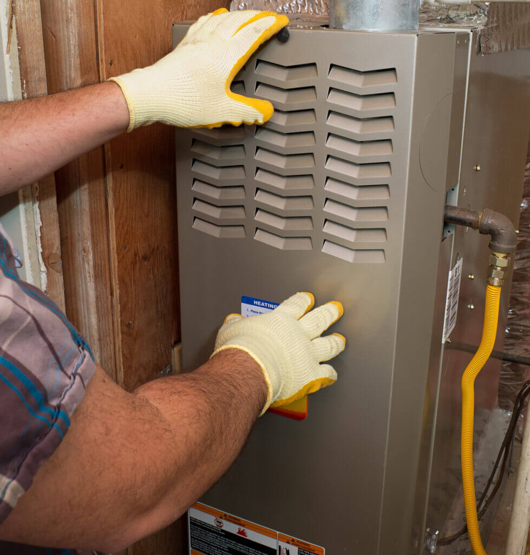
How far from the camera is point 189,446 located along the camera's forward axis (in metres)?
0.63

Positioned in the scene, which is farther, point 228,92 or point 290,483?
point 290,483

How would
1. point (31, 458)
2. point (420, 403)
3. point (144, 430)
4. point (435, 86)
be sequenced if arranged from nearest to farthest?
1. point (31, 458)
2. point (144, 430)
3. point (435, 86)
4. point (420, 403)

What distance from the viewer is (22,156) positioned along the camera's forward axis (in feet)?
2.54

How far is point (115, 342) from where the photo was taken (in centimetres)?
100

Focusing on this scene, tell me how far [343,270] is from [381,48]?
11.2 inches

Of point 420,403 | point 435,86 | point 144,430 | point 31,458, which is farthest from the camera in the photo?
point 420,403

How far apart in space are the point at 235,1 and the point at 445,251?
0.60 meters

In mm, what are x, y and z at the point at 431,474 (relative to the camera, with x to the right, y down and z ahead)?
(287, 339, 1015)

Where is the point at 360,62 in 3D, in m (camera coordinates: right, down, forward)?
(0.12, -0.26, 0.71)

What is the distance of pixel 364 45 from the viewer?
0.70 metres

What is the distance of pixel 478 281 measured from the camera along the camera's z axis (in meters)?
1.10

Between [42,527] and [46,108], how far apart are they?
0.52m

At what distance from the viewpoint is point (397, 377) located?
823 millimetres

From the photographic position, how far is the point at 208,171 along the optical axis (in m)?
0.89

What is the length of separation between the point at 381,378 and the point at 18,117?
60cm

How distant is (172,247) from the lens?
3.60 ft

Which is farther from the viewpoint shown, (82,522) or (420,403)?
(420,403)

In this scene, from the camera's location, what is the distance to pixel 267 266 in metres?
0.88

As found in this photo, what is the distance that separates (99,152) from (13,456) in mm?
555

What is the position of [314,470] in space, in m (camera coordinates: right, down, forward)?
(0.08, 0.30, 0.92)

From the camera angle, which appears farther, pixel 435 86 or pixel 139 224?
pixel 139 224

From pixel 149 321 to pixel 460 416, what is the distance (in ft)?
2.04
